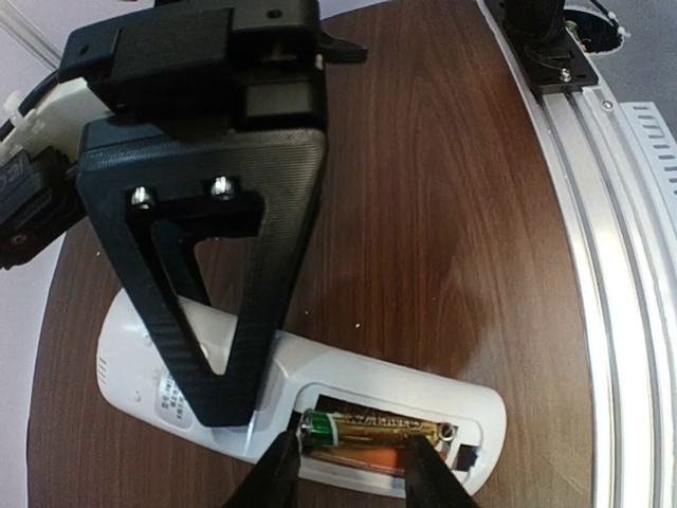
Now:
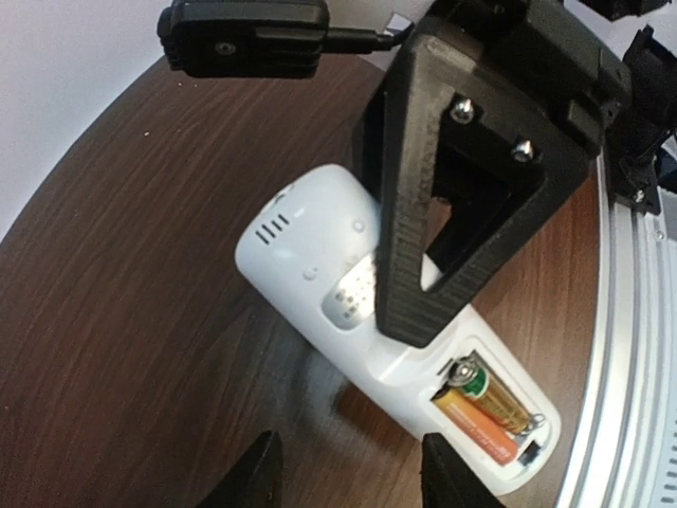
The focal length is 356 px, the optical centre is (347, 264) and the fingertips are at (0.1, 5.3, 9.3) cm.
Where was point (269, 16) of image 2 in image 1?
[13, 209]
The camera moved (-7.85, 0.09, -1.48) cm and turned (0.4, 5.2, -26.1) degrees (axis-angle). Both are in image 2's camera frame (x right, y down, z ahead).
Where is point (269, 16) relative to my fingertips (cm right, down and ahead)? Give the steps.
Same point in image 1: (13, 209)
Lens distortion: too large to triangulate
Estimated depth ≈ 8.4 cm
Right of the camera ≈ -2.3 cm
Down from the camera ≈ -7.2 cm
From the fingertips = (right, down, depth) - fingertips = (-2.3, -7.2, 8.4) - (0.1, 5.3, 9.3) = (-2.4, -12.5, -0.9) cm
Would closing now pinch that exact spot? no
